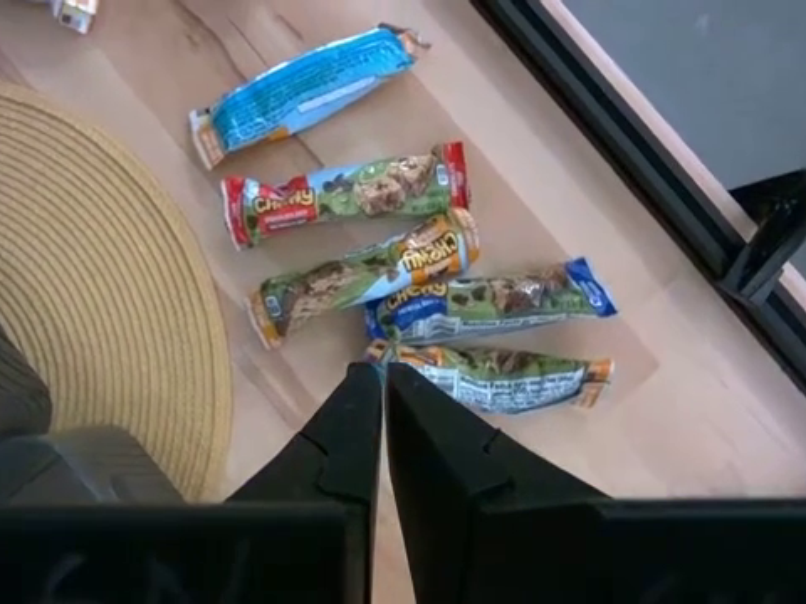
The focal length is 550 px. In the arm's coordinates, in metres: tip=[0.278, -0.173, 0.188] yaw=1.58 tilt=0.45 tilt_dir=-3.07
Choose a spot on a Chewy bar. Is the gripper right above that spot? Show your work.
Chewy bar: pixel (413, 185)
Going straight down, the gripper lands at: (371, 363)
Offset right in the picture ~ 0.023 m
Offset up in the picture ~ 0.096 m
Picture right, in the arm's axes = (cos(yaw), sin(yaw)) = (cos(1.58), sin(1.58)) = (-0.009, 1.000)
Picture up, in the arm's axes = (-sin(yaw), cos(yaw)) = (-1.000, -0.009)
Move = offset right * picture right + offset up * picture up = 0.023 * (-0.009, 1.000) + 0.096 * (-1.000, -0.009) = (-0.096, 0.022) m
Target = tip + move = (0.278, -0.173) + (-0.096, 0.022) = (0.182, -0.151) m
Distance to move = sqrt((-0.096)**2 + 0.022**2) = 0.098 m
Lined up (within 0.02 m)? 0.098 >= 0.02, so no
